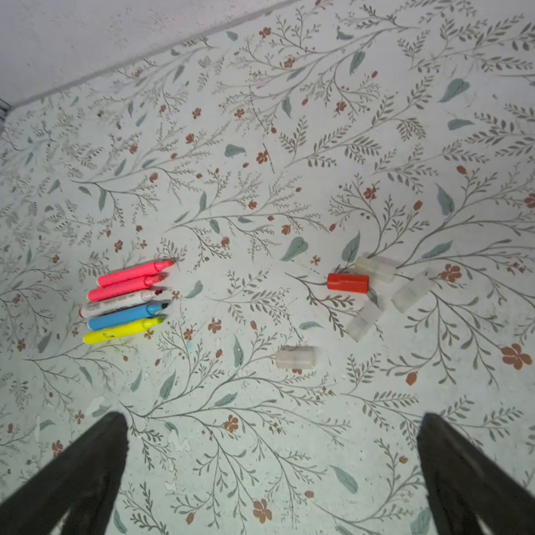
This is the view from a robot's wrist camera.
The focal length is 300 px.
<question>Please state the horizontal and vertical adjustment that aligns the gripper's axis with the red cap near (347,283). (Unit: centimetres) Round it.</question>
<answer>right by 7, down by 6</answer>
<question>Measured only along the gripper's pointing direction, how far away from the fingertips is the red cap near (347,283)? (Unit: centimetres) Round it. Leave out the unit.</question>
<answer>18</answer>
